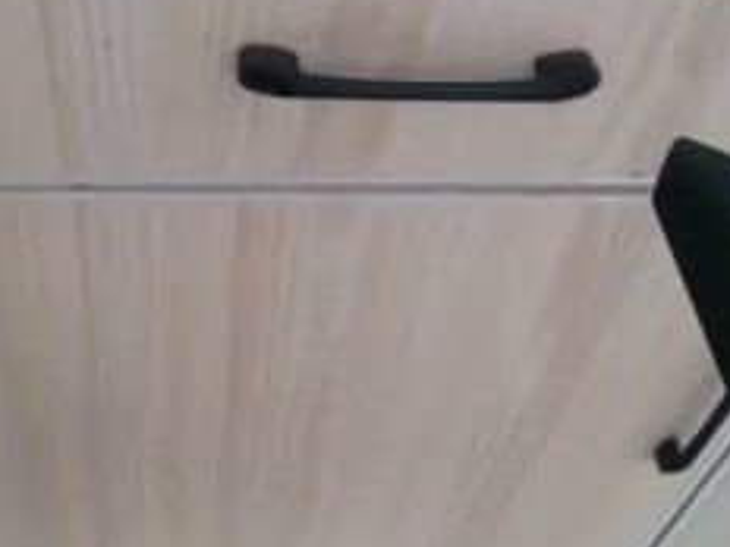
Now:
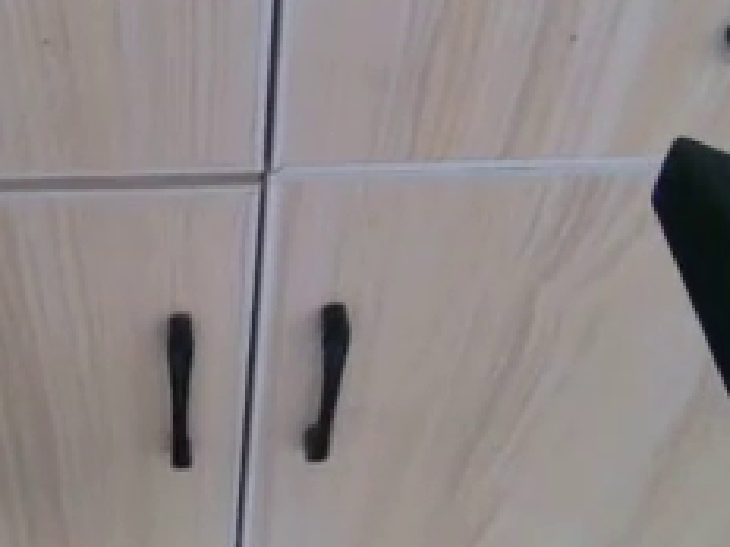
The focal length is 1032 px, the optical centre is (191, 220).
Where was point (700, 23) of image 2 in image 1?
out of view
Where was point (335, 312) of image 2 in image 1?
out of view
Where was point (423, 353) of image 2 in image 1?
out of view
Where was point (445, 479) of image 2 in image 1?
out of view
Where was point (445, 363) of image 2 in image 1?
out of view
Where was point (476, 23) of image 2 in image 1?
out of view
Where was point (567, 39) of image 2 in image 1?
out of view
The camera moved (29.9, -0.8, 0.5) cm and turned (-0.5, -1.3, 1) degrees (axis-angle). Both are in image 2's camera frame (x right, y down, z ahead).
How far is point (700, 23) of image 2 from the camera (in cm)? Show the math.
In image 1: out of view, so can't triangulate
Estimated depth ≈ 39.7 cm
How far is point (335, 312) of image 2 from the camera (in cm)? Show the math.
In image 1: out of view, so can't triangulate
Estimated depth ≈ 52.8 cm
